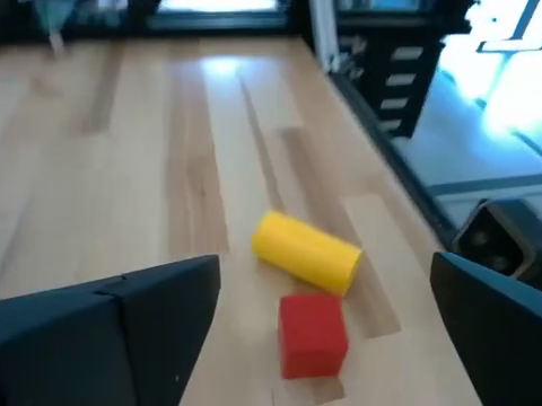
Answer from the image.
**Question:** How should I move — left/right, up/down — so the gripper aims at the cube?
**Answer:** left 0.1 centimeters, down 5.5 centimeters

**Question:** Do you know how far the fingertips are from the cylinder?
**Answer:** 9.6 centimeters

**Question:** if the hand moves 2 centimeters straight ahead, does it still fall short of the cube
**Answer:** yes

